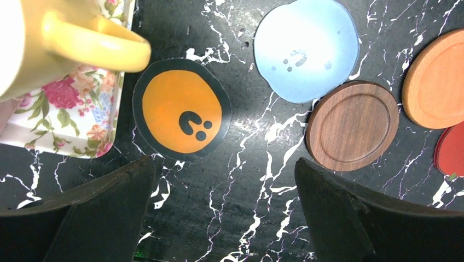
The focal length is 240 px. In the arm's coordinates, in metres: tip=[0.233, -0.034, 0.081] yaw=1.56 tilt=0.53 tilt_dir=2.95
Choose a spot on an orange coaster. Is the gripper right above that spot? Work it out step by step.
Orange coaster: at (434, 81)
Spot straight below the gripper: (217, 126)
Gap right in the picture ≈ 0.196 m
Gap up in the picture ≈ 0.039 m
Picture right, in the arm's axes = (cos(yaw), sin(yaw)) = (cos(1.56), sin(1.56)) = (0.011, 1.000)
Picture up, in the arm's axes = (-sin(yaw), cos(yaw)) = (-1.000, 0.011)
Move = gap right × picture right + gap up × picture up = 0.196 × (0.011, 1.000) + 0.039 × (-1.000, 0.011) = (-0.037, 0.196) m
New position = tip + move = (0.233, -0.034) + (-0.037, 0.196) = (0.196, 0.162) m
Length of the move = √((-0.037)² + 0.196²) = 0.199 m
Lined up (within 0.02 m)? 0.199 ≥ 0.02, so no
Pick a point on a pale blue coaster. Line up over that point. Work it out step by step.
Pale blue coaster: at (306, 43)
Spot straight below the gripper: (217, 126)
Gap right in the picture ≈ 0.074 m
Gap up in the picture ≈ 0.070 m
Picture right, in the arm's axes = (cos(yaw), sin(yaw)) = (cos(1.56), sin(1.56)) = (0.011, 1.000)
Picture up, in the arm's axes = (-sin(yaw), cos(yaw)) = (-1.000, 0.011)
Move = gap right × picture right + gap up × picture up = 0.074 × (0.011, 1.000) + 0.070 × (-1.000, 0.011) = (-0.069, 0.075) m
New position = tip + move = (0.233, -0.034) + (-0.069, 0.075) = (0.164, 0.041) m
Length of the move = √((-0.069)² + 0.075²) = 0.102 m
Lined up before moving (within 0.02 m)? 0.102 ≥ 0.02, so no
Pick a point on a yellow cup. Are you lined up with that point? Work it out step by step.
Yellow cup: at (60, 36)
Spot straight below the gripper: (217, 126)
Gap right in the picture ≈ -0.067 m
Gap up in the picture ≈ 0.072 m
Picture right, in the arm's axes = (cos(yaw), sin(yaw)) = (cos(1.56), sin(1.56)) = (0.011, 1.000)
Picture up, in the arm's axes = (-sin(yaw), cos(yaw)) = (-1.000, 0.011)
Move = gap right × picture right + gap up × picture up = -0.067 × (0.011, 1.000) + 0.072 × (-1.000, 0.011) = (-0.073, -0.066) m
New position = tip + move = (0.233, -0.034) + (-0.073, -0.066) = (0.160, -0.100) m
Length of the move = √((-0.073)² + (-0.066)²) = 0.098 m
Lined up (within 0.02 m)? 0.098 ≥ 0.02, so no
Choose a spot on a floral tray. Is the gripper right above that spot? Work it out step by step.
Floral tray: at (63, 121)
Spot straight below the gripper: (217, 126)
Gap right in the picture ≈ -0.127 m
Gap up in the picture ≈ 0.010 m
Picture right, in the arm's axes = (cos(yaw), sin(yaw)) = (cos(1.56), sin(1.56)) = (0.011, 1.000)
Picture up, in the arm's axes = (-sin(yaw), cos(yaw)) = (-1.000, 0.011)
Move = gap right × picture right + gap up × picture up = -0.127 × (0.011, 1.000) + 0.010 × (-1.000, 0.011) = (-0.011, -0.127) m
New position = tip + move = (0.233, -0.034) + (-0.011, -0.127) = (0.222, -0.161) m
Length of the move = √((-0.011)² + (-0.127)²) = 0.127 m
Lined up (within 0.02 m)? 0.127 ≥ 0.02, so no
